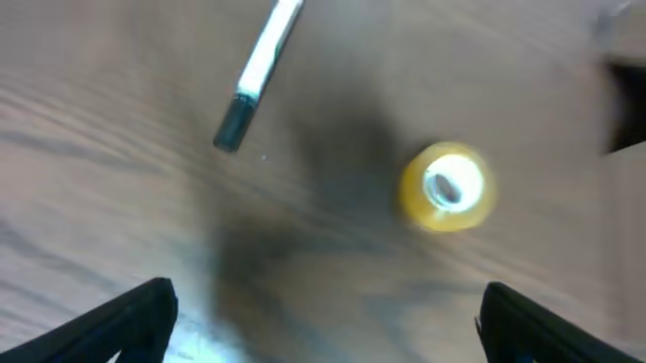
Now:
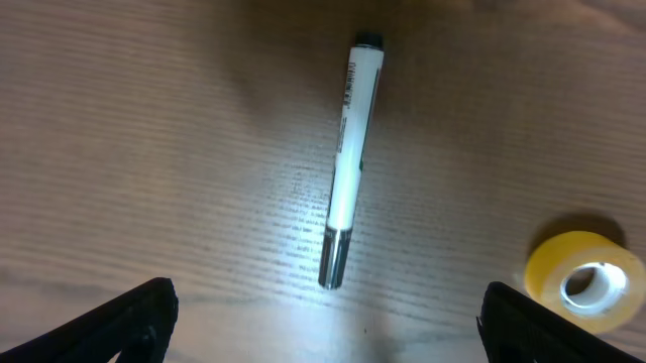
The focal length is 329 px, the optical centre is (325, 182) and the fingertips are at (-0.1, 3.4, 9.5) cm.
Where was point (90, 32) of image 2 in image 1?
out of view
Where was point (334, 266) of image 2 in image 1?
[235, 130]
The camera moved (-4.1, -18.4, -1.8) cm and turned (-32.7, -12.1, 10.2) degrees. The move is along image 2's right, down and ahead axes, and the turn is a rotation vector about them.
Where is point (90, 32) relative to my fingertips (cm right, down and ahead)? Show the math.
Same point in image 1: out of view, so can't triangulate
Depth ~ 17.1 cm
Right of the camera ~ -12.4 cm
Down from the camera ~ -7.9 cm
Offset = (right, down, depth) - fingertips = (-12.4, -7.9, 17.1) - (-0.1, 3.4, 9.5) = (-12.3, -11.3, 7.6) cm
If I closed now, would that point be between the fingertips? no
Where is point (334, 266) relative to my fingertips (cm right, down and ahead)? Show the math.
Same point in image 1: (235, 130)
Lens distortion: small
Without the rotation = (235, 130) rotated by (32.7, 12.1, -10.2) degrees = (264, -84)
Disparity in y = -84 - 266 = -350 px
Pixels from centre = -84 - 182 = -266 px
Depth = (focal length * move down - pixels from centre * move ahead) / disparity = (329 * (-18.4) - (-266) * (-1.8)) / (-350) = (-6053.6 - 478.8) / (-350) = -6532.4 / (-350) = 18.7 cm
Right of the camera = (x - centre x) * depth / focal length = (334 - 325) * 18.7 / 329 = 0.5 cm
Down from the camera = (y - centre y) * depth / focal length = (266 - 182) * 18.7 / 329 = 4.8 cm
Offset = (right, down, depth) - fingertips = (0.5, 4.8, 18.7) - (-0.1, 3.4, 9.5) = (0.6, 1.4, 9.2) cm
If I closed now, would that point be between the fingertips? no
